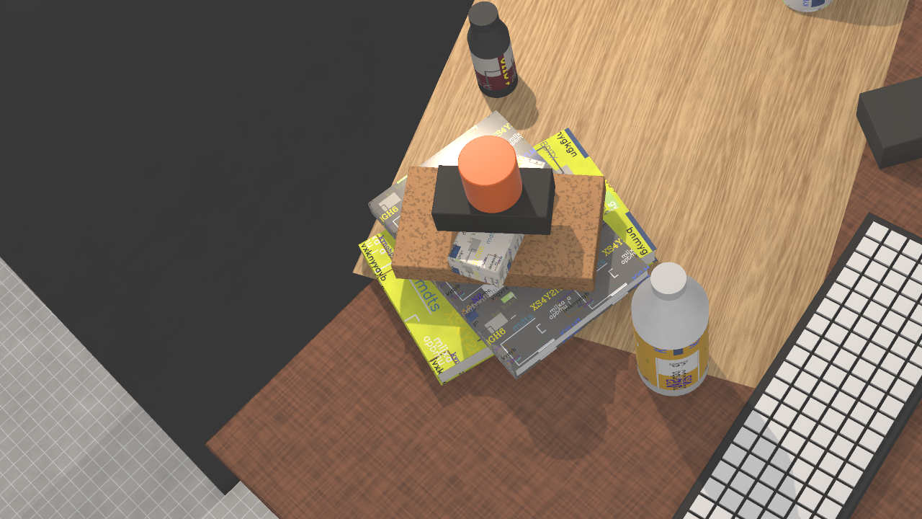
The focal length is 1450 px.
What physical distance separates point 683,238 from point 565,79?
229 mm

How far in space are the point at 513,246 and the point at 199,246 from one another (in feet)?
1.810

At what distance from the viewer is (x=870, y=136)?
56.53 inches

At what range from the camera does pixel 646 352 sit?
1294 millimetres

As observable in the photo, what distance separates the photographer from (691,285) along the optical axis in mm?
1244

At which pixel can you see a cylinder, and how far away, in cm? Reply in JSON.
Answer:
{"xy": [490, 174], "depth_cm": 127.6}

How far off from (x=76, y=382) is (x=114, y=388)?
0.067 meters

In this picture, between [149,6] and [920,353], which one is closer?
[920,353]

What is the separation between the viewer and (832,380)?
1.327 metres

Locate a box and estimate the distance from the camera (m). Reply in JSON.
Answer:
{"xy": [507, 221], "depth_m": 1.322}

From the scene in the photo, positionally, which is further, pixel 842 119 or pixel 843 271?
pixel 842 119

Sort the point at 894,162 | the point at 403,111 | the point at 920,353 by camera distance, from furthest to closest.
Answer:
the point at 403,111 > the point at 894,162 > the point at 920,353

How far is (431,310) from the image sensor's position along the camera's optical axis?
1410 millimetres

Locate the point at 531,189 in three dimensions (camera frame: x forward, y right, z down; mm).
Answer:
(1322, 65, -64)

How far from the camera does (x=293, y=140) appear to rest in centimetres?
177.9

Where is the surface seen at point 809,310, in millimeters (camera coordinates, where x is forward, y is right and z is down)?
(1365, 329, 48)

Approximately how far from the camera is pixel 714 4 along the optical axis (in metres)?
1.556

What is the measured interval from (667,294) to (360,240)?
0.901 meters

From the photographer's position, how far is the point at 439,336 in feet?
4.580
